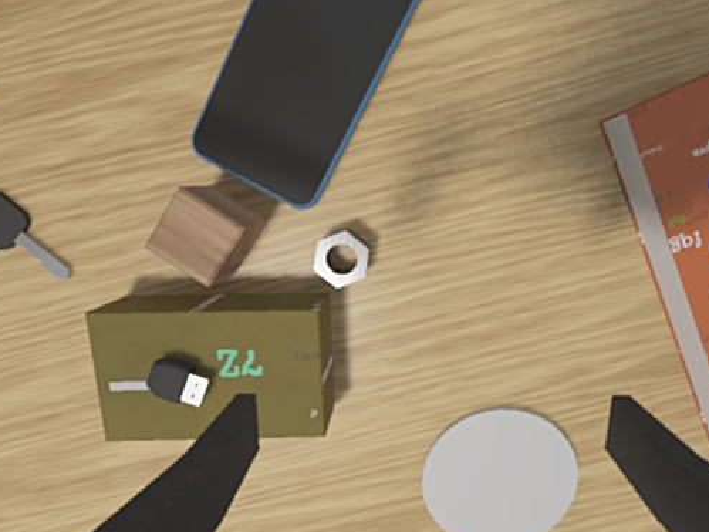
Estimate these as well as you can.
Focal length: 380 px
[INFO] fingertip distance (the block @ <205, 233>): 0.131 metres
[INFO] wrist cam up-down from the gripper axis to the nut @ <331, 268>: up 0.016 metres
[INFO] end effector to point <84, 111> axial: 0.115 metres
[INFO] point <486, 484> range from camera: 0.230 metres
